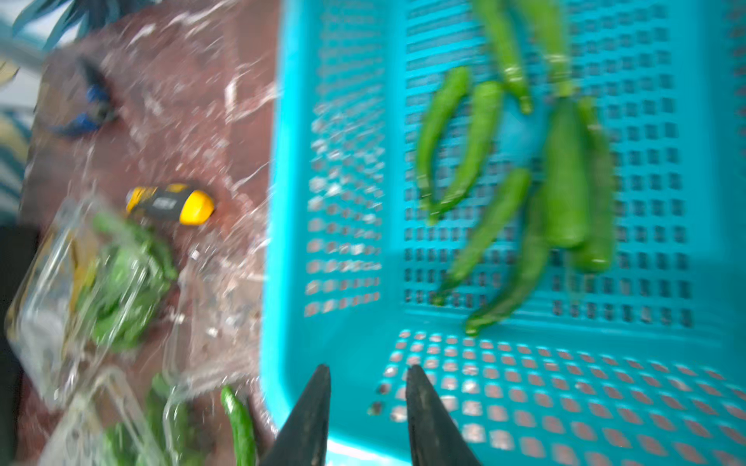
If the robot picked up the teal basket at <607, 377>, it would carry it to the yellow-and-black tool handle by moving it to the left in the frame.
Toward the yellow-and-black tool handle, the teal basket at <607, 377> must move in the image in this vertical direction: up.
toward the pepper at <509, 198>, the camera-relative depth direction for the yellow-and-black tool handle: closer
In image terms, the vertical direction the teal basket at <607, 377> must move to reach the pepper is up.
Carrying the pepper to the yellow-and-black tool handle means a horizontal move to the left in the frame.
